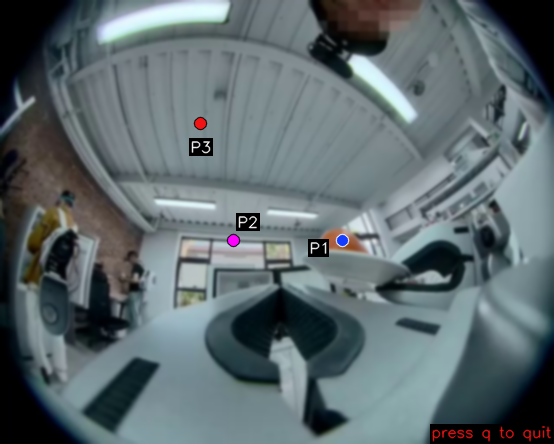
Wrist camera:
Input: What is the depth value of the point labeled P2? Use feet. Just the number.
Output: 13.3
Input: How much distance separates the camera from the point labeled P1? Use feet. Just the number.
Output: 0.4
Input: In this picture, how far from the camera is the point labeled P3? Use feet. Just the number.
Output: 4.2
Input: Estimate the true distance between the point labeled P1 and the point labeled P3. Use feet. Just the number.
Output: 6.6
